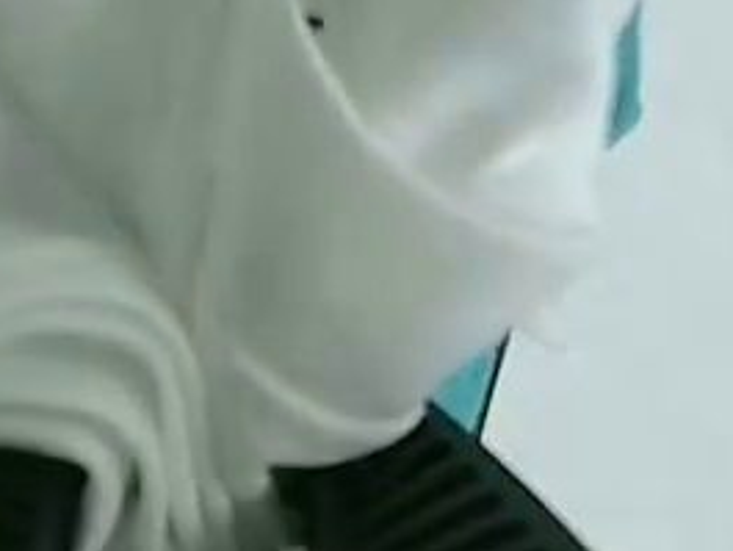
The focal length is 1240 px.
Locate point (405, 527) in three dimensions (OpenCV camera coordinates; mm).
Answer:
(3, 20, 105)

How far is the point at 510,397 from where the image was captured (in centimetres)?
23.0

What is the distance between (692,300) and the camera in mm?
243

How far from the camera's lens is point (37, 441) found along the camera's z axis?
112mm

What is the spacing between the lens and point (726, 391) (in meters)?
0.248

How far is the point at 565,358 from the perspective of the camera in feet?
0.767

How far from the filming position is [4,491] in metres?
0.105

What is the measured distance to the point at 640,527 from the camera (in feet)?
0.803

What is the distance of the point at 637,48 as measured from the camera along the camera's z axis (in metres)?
0.228

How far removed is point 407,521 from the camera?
10.5 cm
